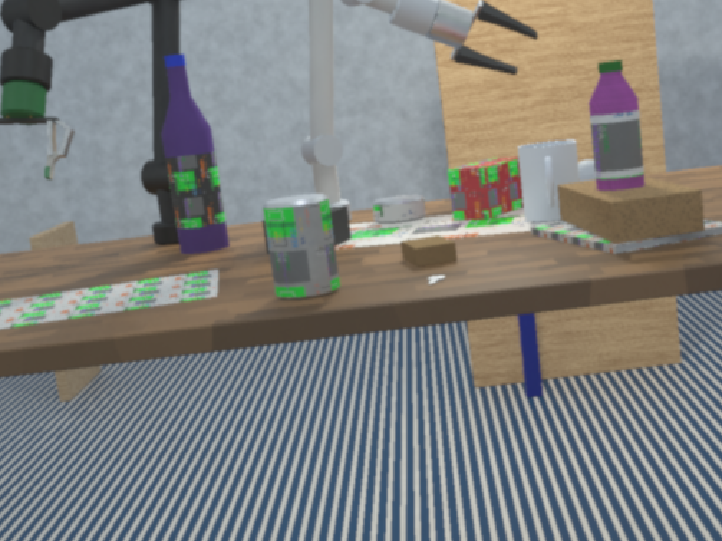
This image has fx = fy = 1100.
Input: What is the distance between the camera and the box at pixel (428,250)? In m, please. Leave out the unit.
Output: 1.34
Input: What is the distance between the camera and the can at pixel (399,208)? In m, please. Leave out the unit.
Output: 1.75
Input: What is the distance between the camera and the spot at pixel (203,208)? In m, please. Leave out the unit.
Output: 1.71
